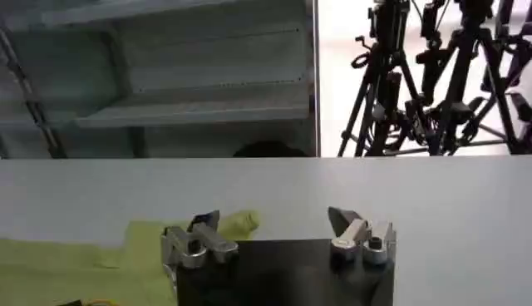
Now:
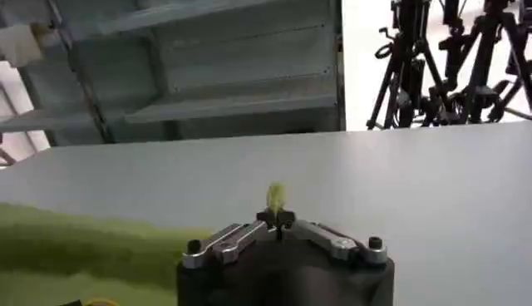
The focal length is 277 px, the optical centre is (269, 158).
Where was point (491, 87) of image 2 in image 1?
[466, 104]
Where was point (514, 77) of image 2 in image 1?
[489, 94]
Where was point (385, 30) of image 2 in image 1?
[361, 39]
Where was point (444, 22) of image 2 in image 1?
[421, 35]
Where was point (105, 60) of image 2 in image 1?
[53, 55]
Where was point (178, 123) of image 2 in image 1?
[142, 128]
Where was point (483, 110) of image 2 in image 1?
[458, 126]
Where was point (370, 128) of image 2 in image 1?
[345, 141]
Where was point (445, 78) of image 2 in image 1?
[421, 92]
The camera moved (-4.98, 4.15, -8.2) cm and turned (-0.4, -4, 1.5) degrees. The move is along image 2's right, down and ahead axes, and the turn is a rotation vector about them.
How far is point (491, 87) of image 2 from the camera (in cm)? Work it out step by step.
Same point in image 1: (466, 104)
Lens distortion: small
Corrected for the turn = (466, 104) rotated by (0.4, 4, -1.5) degrees = (495, 93)
Parallax in y = 93 - 87 = 6 px, too small to triangulate
Depth by eye ~ 106.4 cm
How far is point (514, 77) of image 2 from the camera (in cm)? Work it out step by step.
Same point in image 1: (489, 94)
Lens distortion: small
Corrected for the turn = (489, 94) rotated by (0.4, 4, -1.5) degrees = (521, 82)
Parallax in x = 521 - 514 = 7 px, too small to triangulate
Depth by eye ~ 108.5 cm
